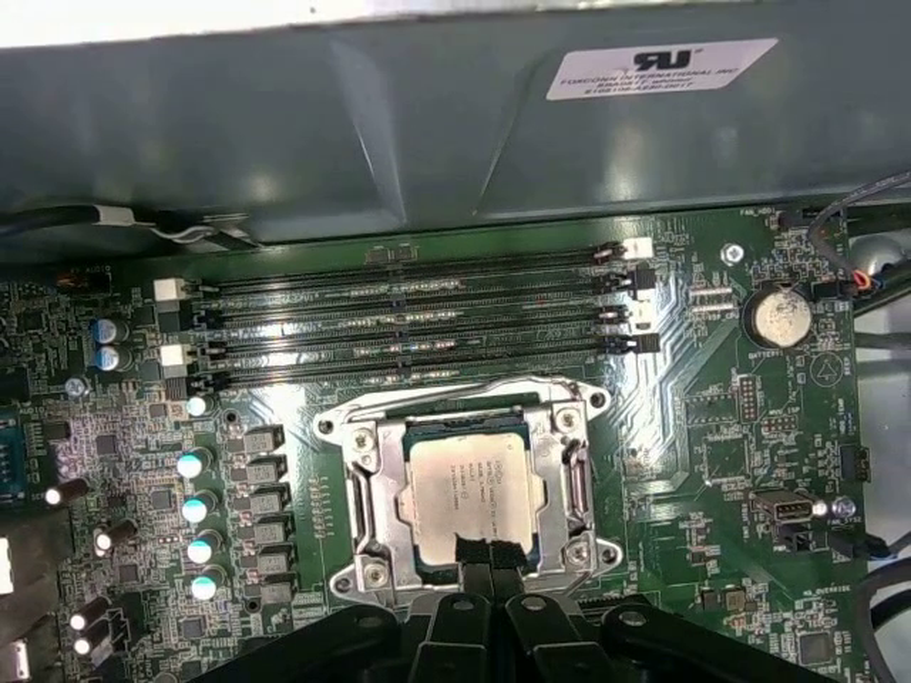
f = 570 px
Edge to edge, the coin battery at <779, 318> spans 2.4 centimeters.
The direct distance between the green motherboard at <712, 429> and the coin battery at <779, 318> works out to 4.5 centimeters.
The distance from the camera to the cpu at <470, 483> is 19.1 centimeters.
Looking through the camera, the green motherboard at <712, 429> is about 20.2 centimeters away.
